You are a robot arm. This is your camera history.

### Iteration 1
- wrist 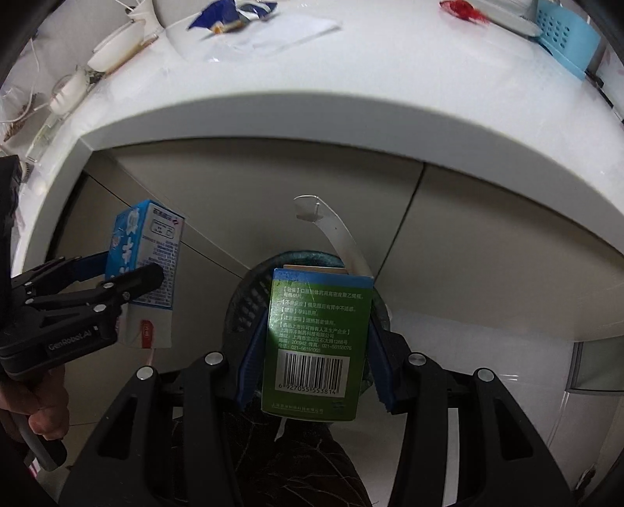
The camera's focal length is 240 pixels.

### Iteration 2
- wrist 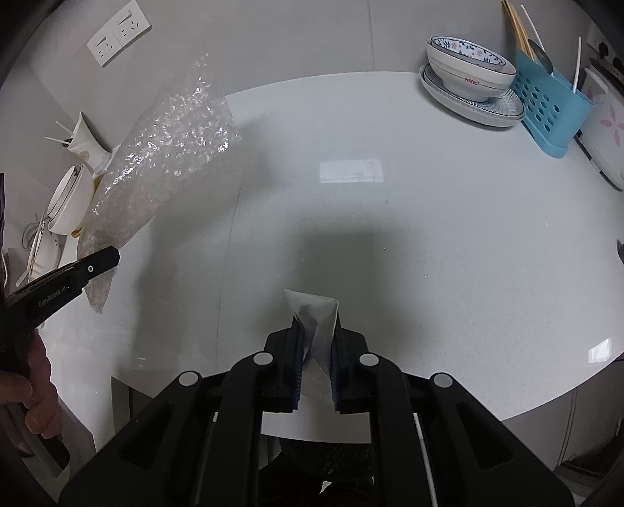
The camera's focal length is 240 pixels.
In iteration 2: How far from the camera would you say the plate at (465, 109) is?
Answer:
0.240 metres
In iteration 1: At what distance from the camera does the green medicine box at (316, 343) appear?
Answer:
0.102 metres
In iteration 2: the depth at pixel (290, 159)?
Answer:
0.290 metres
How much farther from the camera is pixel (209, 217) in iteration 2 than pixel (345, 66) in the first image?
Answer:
0.173 metres
